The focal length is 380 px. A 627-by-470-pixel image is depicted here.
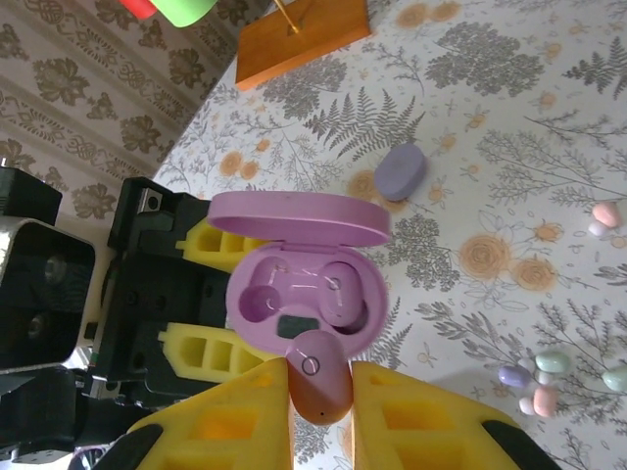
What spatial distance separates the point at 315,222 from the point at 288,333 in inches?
1.71

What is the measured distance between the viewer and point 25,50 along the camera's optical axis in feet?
1.674

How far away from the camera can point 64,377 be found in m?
0.394

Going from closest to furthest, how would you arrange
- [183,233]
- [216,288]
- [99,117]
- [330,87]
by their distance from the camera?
[183,233] → [216,288] → [330,87] → [99,117]

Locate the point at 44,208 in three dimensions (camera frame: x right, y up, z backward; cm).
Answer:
(-9.0, 0.9, -12.5)

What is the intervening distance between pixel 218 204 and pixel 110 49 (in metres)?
0.605

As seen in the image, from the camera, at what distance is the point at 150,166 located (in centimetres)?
70.1

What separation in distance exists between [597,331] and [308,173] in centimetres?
32.4

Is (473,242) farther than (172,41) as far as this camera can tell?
No

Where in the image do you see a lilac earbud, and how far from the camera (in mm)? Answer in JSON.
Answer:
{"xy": [314, 369], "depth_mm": 85}

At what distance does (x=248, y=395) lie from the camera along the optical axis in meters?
0.073

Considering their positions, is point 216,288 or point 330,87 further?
point 330,87

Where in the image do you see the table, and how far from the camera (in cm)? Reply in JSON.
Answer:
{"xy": [471, 118], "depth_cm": 39.1}

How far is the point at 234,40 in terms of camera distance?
707mm

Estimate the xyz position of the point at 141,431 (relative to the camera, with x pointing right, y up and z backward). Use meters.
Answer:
(-0.029, -0.032, -0.062)

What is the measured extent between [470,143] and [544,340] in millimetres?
196

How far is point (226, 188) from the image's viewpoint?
53.1 centimetres

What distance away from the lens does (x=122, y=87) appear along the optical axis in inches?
24.11

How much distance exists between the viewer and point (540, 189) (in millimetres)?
335
